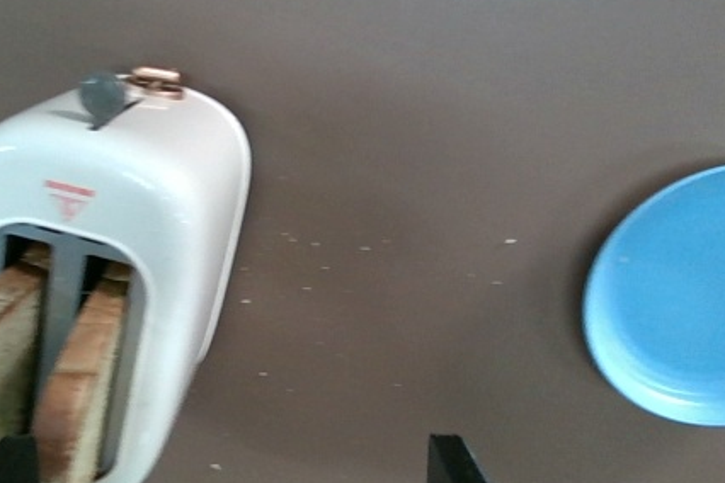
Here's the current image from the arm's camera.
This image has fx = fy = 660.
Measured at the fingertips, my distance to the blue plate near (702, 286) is seventeen inches.
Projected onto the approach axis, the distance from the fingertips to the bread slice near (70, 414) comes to four inches.
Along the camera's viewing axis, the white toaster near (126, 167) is twelve inches out.
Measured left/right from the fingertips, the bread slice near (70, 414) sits three inches to the left.
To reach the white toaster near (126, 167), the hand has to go left.
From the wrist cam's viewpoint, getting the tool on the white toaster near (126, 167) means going up.
